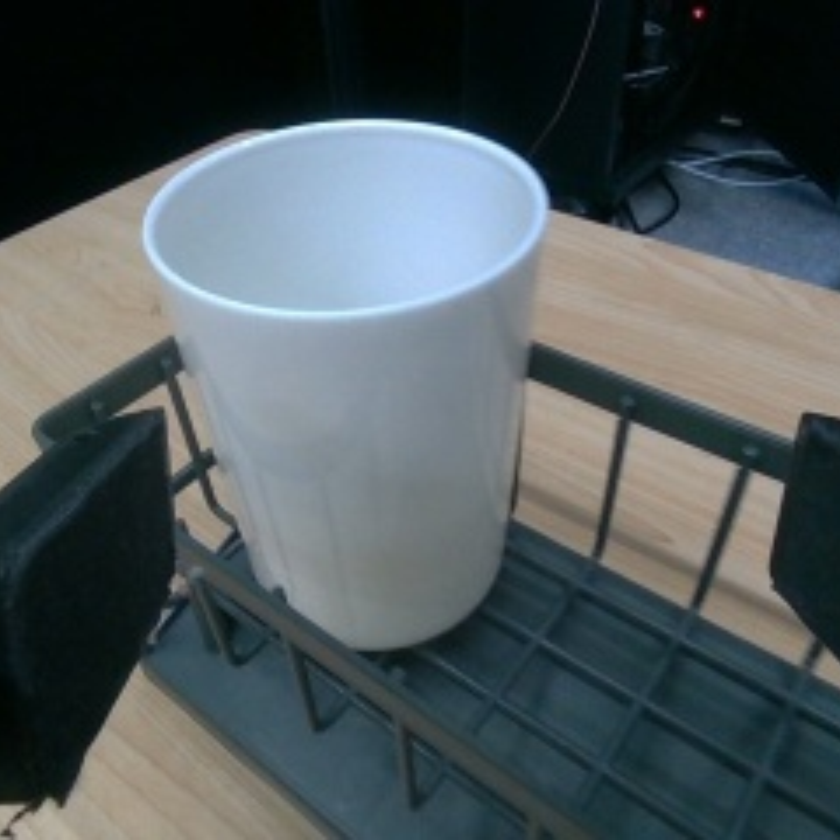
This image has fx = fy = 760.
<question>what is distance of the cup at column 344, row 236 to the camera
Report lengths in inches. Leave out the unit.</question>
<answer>6.9</answer>
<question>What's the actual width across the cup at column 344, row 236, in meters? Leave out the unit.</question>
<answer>0.063</answer>
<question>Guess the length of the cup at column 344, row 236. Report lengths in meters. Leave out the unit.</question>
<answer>0.114</answer>
